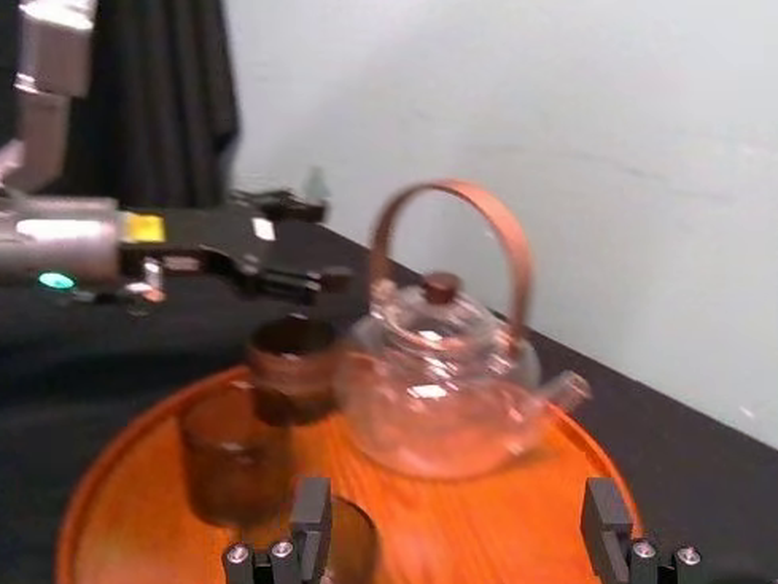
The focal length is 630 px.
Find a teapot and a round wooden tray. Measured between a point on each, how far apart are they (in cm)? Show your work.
Teapot: pixel (441, 395), depth ≈ 39.2 cm
Round wooden tray: pixel (484, 549), depth ≈ 35.9 cm
Gap in the image plane ≈ 8.8 cm
Depth gap = 39.2 - 35.9 = 3.3 cm
Straight-line distance = √(gap in the image plane² + depth gap²) = √(8.8² + 3.3²) = 9.4 cm
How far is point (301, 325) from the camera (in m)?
0.48
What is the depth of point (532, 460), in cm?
43.8
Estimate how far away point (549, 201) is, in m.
0.60
